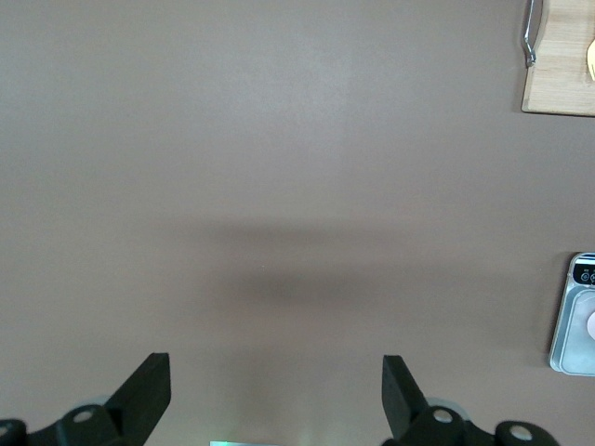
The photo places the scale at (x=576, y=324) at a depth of five hundred fifty-three millimetres.
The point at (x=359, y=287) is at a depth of five hundred seventy-eight millimetres.
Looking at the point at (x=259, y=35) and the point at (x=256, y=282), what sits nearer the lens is the point at (x=259, y=35).
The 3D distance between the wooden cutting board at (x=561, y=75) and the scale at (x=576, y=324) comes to three hundred seventy-three millimetres.
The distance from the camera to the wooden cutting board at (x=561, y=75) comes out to five hundred three millimetres.
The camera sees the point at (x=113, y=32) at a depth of five hundred two millimetres.
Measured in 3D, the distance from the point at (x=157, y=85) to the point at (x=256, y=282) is three hundred thirty millimetres.
